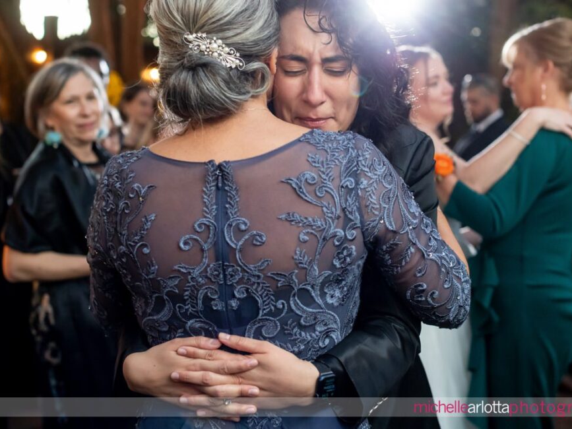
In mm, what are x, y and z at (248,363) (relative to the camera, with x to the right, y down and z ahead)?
(-89, 354, 1694)

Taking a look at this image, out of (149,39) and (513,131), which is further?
(149,39)

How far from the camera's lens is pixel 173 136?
1.82 meters

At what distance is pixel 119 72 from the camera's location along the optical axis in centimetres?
919

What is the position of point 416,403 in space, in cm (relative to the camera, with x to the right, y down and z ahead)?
(42, 61, 231)

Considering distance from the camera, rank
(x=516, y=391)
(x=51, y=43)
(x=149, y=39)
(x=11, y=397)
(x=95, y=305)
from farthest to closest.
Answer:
(x=149, y=39)
(x=51, y=43)
(x=11, y=397)
(x=516, y=391)
(x=95, y=305)

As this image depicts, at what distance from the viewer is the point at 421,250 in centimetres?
179

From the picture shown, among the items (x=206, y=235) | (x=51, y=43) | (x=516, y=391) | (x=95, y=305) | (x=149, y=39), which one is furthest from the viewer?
(x=149, y=39)

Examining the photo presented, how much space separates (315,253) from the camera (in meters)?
1.67

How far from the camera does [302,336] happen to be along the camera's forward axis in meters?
1.77

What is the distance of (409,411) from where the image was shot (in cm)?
231

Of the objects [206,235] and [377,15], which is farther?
[377,15]

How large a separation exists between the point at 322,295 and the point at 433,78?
8.39 feet

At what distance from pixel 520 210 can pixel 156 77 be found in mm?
2082

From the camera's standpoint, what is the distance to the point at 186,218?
168 cm

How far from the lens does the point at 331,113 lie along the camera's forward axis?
7.44 ft

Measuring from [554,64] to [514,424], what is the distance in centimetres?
178

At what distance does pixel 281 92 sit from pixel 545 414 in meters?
2.13

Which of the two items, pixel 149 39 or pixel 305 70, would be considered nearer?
pixel 305 70

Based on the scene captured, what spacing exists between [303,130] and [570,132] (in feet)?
6.95

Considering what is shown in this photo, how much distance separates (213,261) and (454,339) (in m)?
2.00

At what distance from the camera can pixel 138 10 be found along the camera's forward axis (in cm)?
849

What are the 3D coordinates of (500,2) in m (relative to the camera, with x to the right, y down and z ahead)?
(3.02, -2.98, 10.00)
